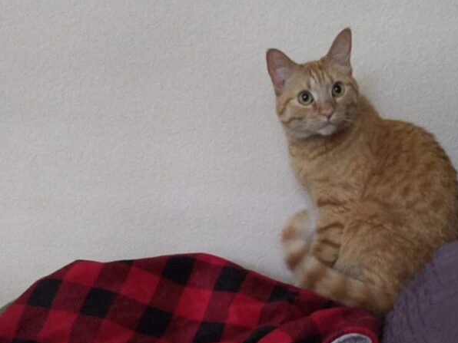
1. For my lab report, what is the width of the orange tabby cat, in centimeters? Leave out the unit.
22.6
2. Compute the depth of the orange tabby cat in camera coordinates. (in centimeters) Leave out the unit.
93.2
